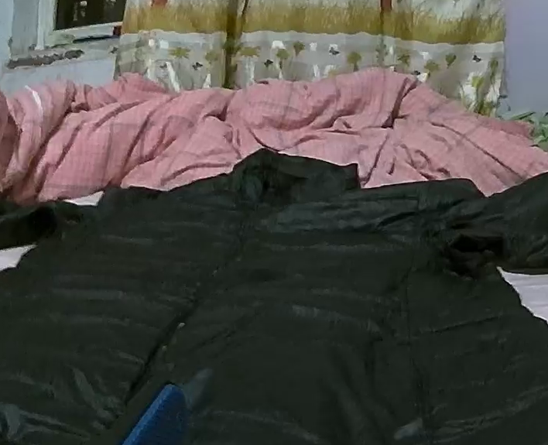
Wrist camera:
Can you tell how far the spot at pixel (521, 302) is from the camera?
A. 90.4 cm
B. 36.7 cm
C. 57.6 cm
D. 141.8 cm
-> B
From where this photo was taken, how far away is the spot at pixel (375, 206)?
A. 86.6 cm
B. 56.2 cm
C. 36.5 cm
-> B
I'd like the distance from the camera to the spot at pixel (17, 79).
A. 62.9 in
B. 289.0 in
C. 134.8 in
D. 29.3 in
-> A
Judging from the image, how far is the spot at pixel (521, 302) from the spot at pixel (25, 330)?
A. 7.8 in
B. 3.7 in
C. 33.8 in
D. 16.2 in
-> D
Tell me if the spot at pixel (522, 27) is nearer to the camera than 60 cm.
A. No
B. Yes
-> A
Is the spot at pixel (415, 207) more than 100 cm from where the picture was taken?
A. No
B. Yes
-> A
